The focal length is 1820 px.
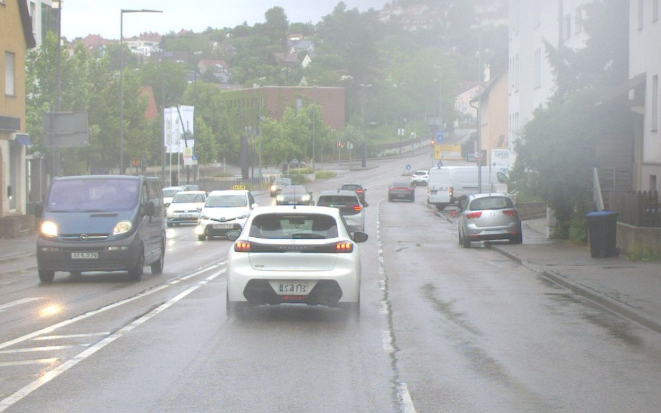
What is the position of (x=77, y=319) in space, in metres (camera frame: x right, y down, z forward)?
(-3.26, 1.45, 23.38)

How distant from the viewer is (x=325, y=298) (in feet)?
71.4

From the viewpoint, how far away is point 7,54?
57.8 metres

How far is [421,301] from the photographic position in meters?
28.3

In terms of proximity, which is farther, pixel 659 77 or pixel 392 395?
pixel 659 77

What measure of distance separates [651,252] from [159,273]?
13.2 metres

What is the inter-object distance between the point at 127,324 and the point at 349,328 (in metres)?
2.82

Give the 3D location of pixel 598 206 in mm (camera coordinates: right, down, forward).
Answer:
(7542, 11, 51432)

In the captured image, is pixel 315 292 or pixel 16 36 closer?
pixel 315 292

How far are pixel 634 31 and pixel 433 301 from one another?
27563 mm

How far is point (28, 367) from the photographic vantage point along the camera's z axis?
55.1 feet

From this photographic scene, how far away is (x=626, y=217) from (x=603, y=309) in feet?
50.5

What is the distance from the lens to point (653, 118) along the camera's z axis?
49301mm

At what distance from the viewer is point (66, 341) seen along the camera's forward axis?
19624 mm

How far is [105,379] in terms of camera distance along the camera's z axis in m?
15.8

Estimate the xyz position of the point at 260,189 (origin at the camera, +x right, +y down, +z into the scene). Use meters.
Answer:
(-2.36, -0.58, 61.50)

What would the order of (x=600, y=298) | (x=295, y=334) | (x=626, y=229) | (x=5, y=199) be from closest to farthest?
1. (x=295, y=334)
2. (x=600, y=298)
3. (x=626, y=229)
4. (x=5, y=199)

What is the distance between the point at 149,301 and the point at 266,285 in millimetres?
5756

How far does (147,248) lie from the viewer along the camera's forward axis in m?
32.8

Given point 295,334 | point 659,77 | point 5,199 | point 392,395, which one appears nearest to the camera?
point 392,395

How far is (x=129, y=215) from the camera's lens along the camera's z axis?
33.2 m

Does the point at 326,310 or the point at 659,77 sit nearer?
the point at 326,310

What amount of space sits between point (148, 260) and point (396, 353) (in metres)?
14.6
